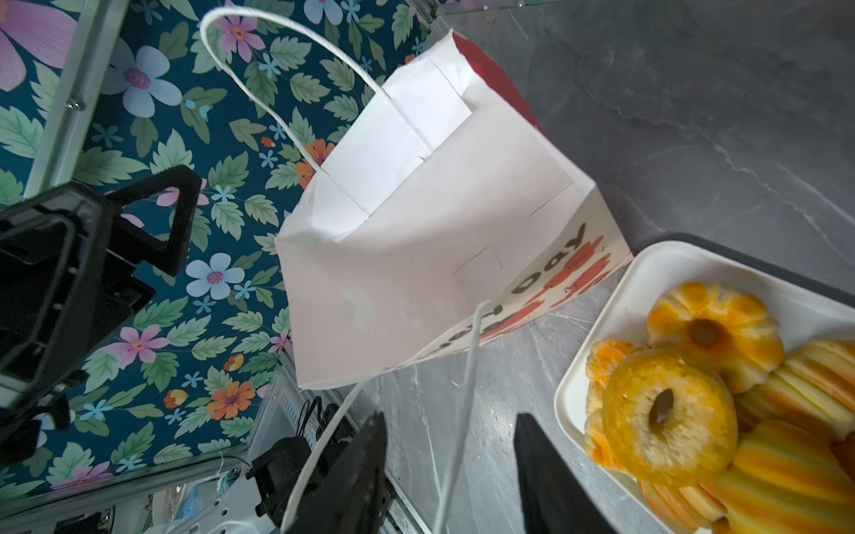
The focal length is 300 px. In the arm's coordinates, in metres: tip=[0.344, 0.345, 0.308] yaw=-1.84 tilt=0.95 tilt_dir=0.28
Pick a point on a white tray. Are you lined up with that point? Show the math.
White tray: at (669, 264)
Going straight down, the gripper lands at: (597, 380)
Offset right in the image: about 0.074 m
Offset up in the image: about 0.102 m
Image right, in the arm's axes = (cos(yaw), sin(yaw)) = (cos(-1.84), sin(-1.84)) = (-0.266, -0.964)
Image up, in the arm's axes = (-sin(yaw), cos(yaw)) = (0.964, -0.266)
Move = offset right * image right + offset up * image up = 0.074 * (-0.266, -0.964) + 0.102 * (0.964, -0.266) = (0.079, -0.098) m
Goal = tip + move = (0.344, 0.345) + (0.079, -0.098) = (0.423, 0.247) m
Length of the move = sqrt(0.079^2 + (-0.098)^2) = 0.126 m
Lined up (within 0.02 m)? 0.126 >= 0.02, so no
